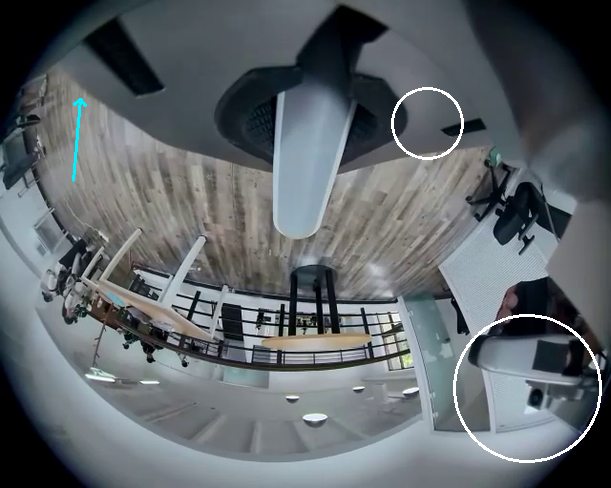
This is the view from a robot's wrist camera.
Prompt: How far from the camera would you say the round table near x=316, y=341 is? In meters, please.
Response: about 0.91 m

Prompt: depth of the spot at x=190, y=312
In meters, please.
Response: about 1.49 m

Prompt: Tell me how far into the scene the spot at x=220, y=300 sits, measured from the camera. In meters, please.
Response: about 1.58 m

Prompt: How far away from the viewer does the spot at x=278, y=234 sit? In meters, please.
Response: about 1.17 m

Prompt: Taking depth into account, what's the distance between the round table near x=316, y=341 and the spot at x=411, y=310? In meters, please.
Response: about 2.06 m

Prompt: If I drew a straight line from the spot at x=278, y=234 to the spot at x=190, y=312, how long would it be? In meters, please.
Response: about 1.66 m

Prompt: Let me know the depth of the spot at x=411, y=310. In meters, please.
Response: about 2.02 m

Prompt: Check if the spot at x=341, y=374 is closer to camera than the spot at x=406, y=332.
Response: no

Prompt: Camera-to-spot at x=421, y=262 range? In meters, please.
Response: about 1.53 m

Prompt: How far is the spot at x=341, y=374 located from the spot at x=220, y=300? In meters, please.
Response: about 6.59 m

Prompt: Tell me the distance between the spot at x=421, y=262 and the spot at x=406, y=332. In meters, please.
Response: about 1.25 m

